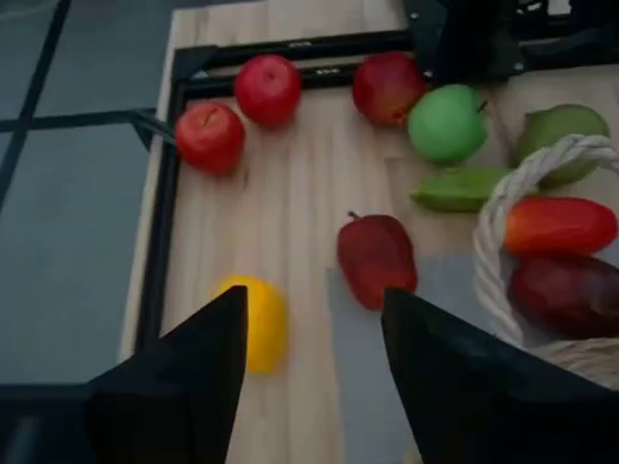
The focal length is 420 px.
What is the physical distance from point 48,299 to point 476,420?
1.56 metres

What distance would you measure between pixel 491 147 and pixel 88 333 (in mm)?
1263

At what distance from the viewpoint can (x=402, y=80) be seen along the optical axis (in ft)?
1.52

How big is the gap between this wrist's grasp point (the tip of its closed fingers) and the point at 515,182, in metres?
0.12

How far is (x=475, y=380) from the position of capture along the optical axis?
6.8 cm

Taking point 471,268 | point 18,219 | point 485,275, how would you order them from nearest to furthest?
point 485,275 < point 471,268 < point 18,219

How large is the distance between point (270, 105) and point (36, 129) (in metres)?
1.68

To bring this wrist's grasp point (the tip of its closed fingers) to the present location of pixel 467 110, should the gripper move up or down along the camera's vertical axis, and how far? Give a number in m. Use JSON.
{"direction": "up", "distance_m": 0.142}

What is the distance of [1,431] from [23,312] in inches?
62.79

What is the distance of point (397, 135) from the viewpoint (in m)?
0.52

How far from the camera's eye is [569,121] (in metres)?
0.41

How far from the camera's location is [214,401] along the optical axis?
0.07 meters

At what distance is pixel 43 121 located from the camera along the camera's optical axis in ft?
5.73

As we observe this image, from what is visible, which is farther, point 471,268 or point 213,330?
point 471,268

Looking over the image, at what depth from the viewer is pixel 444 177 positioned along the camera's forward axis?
1.450ft

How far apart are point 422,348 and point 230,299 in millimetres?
42

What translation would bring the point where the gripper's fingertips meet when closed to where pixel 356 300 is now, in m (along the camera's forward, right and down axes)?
(0.315, 0.043, 0.050)

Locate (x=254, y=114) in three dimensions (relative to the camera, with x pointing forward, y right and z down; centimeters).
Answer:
(48.7, -6.5, -13.8)

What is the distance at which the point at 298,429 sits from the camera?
373 millimetres

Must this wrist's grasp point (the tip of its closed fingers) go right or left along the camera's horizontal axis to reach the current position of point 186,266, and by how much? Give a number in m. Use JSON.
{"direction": "left", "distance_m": 0.139}

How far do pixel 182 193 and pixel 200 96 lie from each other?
146 millimetres

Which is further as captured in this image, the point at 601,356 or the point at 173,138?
the point at 173,138

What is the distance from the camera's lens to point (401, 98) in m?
0.47

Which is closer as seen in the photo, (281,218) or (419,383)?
(419,383)

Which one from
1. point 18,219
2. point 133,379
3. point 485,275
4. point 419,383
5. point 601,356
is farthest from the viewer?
point 18,219

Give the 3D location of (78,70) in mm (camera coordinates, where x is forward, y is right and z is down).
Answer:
(1899, -1095, -764)

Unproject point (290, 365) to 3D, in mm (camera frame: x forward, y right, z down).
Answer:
(399, -19, 128)
